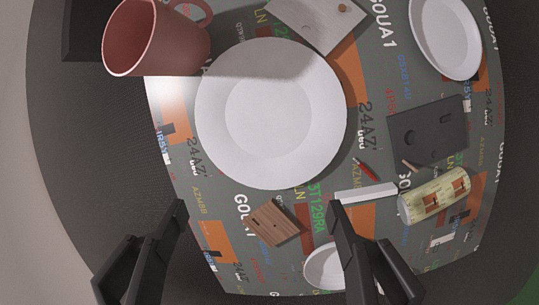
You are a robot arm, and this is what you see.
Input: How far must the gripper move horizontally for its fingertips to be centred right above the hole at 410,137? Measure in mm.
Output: 192
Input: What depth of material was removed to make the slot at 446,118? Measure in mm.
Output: 6
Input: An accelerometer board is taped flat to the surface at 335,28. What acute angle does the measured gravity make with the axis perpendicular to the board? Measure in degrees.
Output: 0
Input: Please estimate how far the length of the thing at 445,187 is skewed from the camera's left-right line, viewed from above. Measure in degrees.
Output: 25
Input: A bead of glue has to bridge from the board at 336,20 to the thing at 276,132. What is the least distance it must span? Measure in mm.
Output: 5
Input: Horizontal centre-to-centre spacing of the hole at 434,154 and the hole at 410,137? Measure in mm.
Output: 58
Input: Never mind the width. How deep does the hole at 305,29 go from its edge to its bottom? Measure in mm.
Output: 3
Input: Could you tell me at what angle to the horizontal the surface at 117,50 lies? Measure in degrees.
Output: 89
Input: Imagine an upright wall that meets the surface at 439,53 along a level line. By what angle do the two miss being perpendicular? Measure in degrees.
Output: 0
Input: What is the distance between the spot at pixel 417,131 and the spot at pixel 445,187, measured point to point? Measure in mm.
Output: 100
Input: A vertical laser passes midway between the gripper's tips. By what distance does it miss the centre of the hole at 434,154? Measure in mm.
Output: 244
